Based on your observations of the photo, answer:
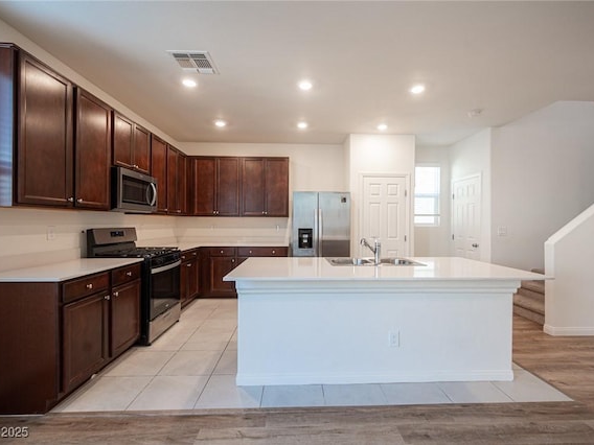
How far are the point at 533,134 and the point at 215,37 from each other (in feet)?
15.7

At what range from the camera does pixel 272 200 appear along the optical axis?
5.37 m

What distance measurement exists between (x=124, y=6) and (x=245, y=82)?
1.24m

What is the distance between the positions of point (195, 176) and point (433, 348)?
4.40 meters

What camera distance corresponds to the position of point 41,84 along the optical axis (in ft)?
7.44

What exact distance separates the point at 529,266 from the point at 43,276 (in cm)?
584

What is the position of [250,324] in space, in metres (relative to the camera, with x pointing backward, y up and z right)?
(-2.44, -0.78, -0.36)

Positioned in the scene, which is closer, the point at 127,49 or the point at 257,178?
the point at 127,49

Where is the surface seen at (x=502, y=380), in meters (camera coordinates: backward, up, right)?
(-2.45, -1.25, 1.62)

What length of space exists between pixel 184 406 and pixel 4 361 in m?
1.16

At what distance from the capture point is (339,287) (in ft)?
7.96

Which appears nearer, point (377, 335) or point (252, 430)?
point (252, 430)

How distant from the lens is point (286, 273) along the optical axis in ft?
7.63

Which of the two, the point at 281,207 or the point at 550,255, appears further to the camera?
the point at 281,207

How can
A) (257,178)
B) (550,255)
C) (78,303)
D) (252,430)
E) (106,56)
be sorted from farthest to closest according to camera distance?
(257,178), (550,255), (106,56), (78,303), (252,430)

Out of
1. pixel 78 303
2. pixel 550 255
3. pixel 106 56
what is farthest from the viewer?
pixel 550 255

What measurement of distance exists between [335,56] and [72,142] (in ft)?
7.42

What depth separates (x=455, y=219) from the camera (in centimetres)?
565

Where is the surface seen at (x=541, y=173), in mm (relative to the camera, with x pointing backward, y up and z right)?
(-4718, 739, 3715)

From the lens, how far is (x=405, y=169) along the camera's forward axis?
198 inches

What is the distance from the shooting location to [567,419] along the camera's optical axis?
1.99 metres

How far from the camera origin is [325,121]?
4410 mm

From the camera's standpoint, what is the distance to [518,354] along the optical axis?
2960mm
